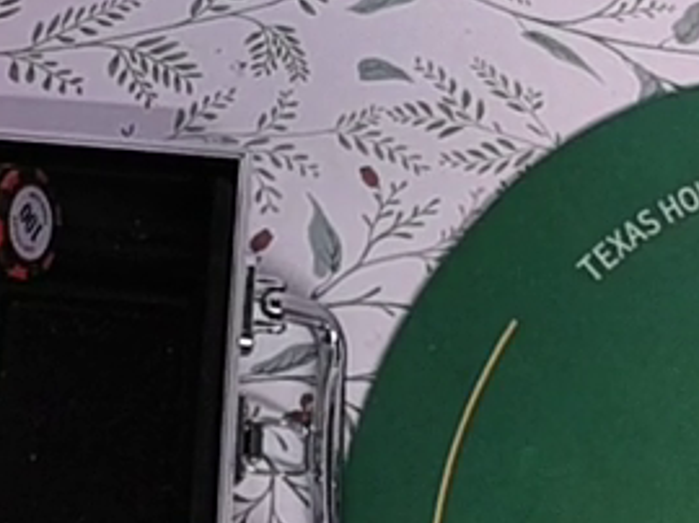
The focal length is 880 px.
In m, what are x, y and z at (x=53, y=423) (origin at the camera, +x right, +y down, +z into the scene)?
(-0.105, 0.057, 0.298)

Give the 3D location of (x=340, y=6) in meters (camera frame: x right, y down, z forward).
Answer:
(-0.005, -0.109, 0.369)

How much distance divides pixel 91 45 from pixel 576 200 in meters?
0.21

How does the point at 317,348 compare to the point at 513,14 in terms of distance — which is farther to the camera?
the point at 513,14

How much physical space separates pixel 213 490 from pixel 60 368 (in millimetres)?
75

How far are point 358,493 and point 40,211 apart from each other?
0.499 ft

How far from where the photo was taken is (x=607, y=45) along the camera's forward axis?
38.0 centimetres

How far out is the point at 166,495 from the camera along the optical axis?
29.2 centimetres

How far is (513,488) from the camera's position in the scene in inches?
12.43

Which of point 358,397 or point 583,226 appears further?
point 583,226

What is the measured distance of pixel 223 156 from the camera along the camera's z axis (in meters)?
0.31

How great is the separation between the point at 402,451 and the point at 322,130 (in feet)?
0.43

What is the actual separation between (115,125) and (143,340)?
0.09 metres

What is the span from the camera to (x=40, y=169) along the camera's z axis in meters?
0.30

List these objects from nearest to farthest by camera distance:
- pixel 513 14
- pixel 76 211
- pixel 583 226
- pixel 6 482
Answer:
pixel 6 482, pixel 76 211, pixel 583 226, pixel 513 14

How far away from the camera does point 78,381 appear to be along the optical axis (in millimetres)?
303

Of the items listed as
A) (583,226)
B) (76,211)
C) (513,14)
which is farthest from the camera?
(513,14)

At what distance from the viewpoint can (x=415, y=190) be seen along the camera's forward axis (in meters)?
0.35

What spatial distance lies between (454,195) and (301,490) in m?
0.13

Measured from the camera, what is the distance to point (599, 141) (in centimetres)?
36.4

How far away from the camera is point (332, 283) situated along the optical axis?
33.3cm

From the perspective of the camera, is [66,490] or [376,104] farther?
[376,104]

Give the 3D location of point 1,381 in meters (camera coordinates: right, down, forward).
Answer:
(-0.124, 0.044, 0.298)
